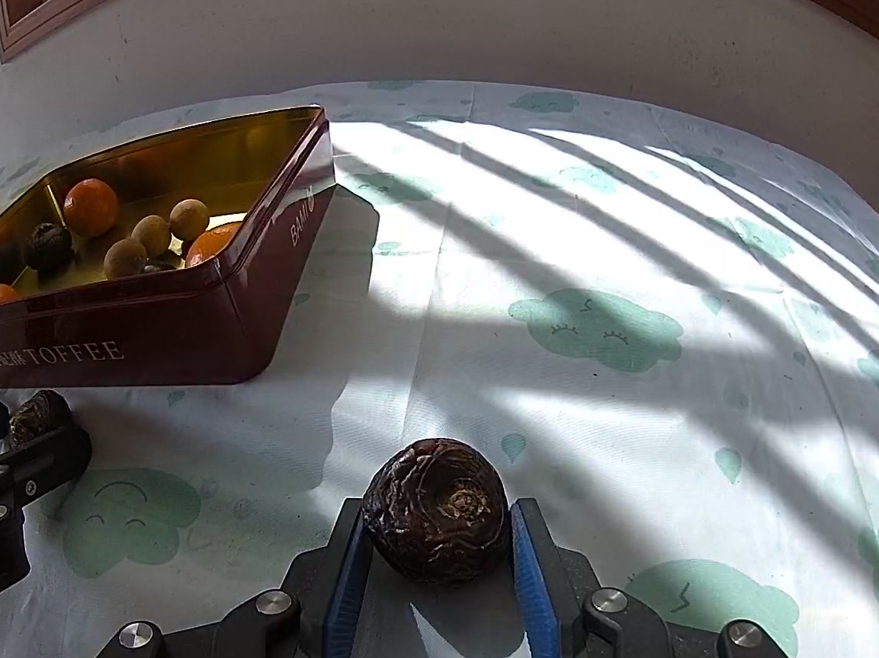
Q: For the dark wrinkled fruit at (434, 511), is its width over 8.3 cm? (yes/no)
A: no
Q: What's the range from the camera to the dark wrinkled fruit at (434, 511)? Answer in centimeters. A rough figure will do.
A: Somewhere near 11 cm.
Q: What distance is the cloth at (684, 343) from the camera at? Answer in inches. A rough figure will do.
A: 7 in.
